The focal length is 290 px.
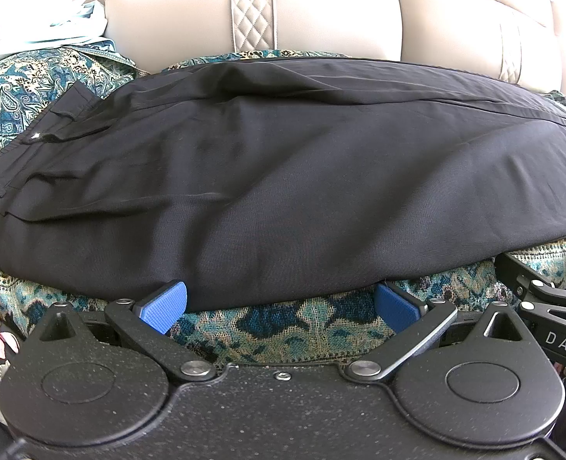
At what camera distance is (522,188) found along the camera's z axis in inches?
6.98

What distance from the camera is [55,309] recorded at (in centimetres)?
7.5

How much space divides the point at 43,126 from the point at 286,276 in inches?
15.84

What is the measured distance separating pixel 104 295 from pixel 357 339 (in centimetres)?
14.4

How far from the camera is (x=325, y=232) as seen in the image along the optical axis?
16.1 centimetres

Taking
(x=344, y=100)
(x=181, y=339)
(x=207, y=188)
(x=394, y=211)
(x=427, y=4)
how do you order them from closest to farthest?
(x=181, y=339) < (x=394, y=211) < (x=207, y=188) < (x=344, y=100) < (x=427, y=4)

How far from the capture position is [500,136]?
0.711 feet

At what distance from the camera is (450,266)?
0.144 metres

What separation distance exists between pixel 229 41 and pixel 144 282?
54.0 centimetres

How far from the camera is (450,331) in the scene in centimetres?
8.2

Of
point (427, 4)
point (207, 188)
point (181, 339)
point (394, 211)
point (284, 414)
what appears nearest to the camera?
point (284, 414)

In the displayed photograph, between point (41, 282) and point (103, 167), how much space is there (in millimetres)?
108

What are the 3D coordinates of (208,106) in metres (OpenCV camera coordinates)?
(-0.072, -0.117, 0.253)

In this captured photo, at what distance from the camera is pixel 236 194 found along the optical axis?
0.180 m

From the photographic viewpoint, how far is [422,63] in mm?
537

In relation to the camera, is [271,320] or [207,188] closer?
[271,320]

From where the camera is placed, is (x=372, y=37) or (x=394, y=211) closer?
(x=394, y=211)

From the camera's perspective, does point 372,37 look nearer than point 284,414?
No

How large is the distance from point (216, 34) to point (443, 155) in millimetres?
519

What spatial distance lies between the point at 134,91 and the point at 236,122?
0.160m

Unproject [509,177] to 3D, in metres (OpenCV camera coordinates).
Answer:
(0.189, -0.041, 0.184)

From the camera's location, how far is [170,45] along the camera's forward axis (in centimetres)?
49.1

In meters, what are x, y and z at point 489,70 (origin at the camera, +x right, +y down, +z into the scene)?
(0.530, -0.397, 0.514)
